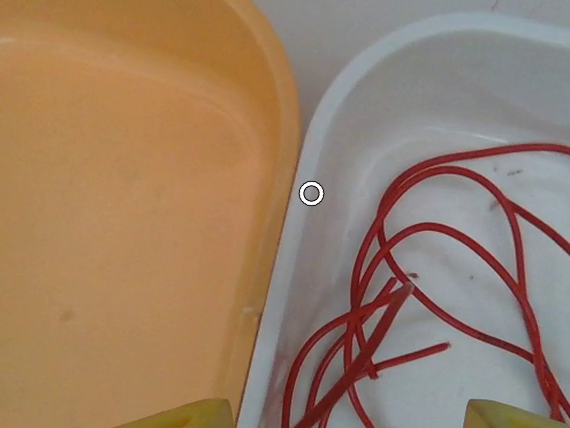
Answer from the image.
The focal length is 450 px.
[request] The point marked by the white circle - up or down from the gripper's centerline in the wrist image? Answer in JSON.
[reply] {"value": "up"}
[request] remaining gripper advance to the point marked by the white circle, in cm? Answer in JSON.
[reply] {"value_cm": 5.3}
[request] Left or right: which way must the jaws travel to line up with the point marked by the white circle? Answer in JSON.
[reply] {"value": "left"}
